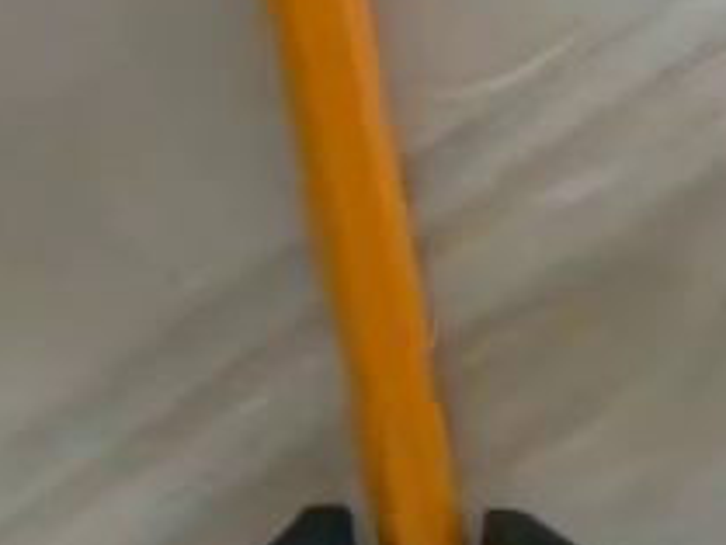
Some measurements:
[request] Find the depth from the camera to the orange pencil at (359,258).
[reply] 95 mm or so.
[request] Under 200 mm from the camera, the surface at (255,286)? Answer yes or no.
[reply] Yes
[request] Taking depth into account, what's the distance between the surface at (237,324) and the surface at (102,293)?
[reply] Somewhere around 12 mm.
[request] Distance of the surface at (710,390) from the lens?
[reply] 104 mm, roughly.
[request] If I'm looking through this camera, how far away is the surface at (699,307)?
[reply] Estimated at 102 mm.
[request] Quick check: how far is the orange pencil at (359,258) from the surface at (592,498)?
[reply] Roughly 34 mm in a straight line.
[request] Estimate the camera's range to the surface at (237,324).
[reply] About 98 mm from the camera.
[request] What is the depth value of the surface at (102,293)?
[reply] It's 96 mm away.
